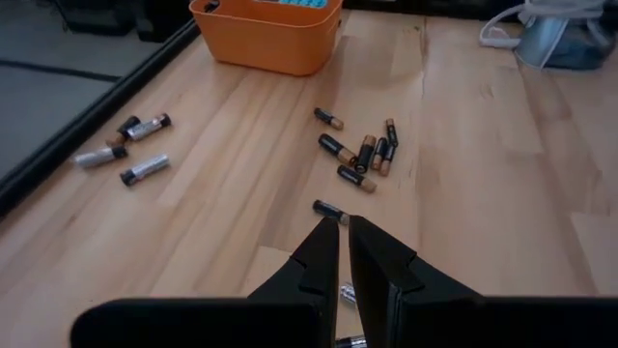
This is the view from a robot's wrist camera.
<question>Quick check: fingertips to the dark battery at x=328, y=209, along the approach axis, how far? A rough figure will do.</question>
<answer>about 0.17 m</answer>
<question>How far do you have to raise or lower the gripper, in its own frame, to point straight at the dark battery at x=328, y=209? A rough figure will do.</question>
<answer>0.07 m down</answer>
